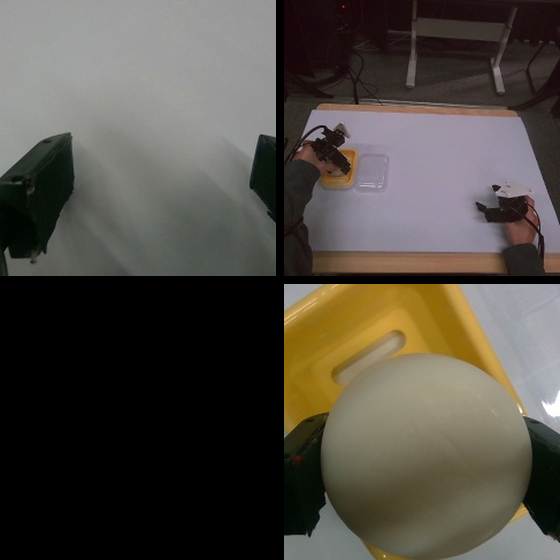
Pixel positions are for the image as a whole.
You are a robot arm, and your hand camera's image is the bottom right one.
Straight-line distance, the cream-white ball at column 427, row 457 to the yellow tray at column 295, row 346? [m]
0.080 m
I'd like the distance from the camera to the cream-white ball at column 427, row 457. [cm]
6.9 cm
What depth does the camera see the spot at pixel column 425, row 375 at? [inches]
2.7 in
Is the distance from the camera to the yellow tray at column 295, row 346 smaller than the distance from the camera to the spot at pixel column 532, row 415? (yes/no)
Yes
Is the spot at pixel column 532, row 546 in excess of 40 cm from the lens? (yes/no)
No
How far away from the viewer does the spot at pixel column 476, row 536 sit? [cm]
7.5 cm
